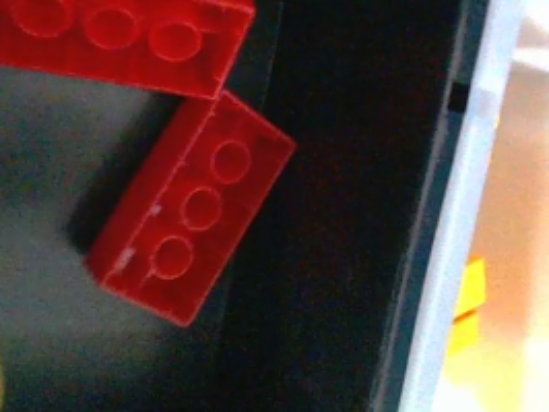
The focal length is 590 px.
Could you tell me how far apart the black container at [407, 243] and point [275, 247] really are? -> 52 millimetres
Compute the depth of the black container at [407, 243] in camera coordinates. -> 146 millimetres
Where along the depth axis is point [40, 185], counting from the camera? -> 167 millimetres
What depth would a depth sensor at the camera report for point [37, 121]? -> 163 millimetres
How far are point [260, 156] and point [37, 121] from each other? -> 64 millimetres
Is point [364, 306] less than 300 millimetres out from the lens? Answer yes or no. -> yes
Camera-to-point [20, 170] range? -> 164 millimetres
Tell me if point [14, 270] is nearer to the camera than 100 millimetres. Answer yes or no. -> no
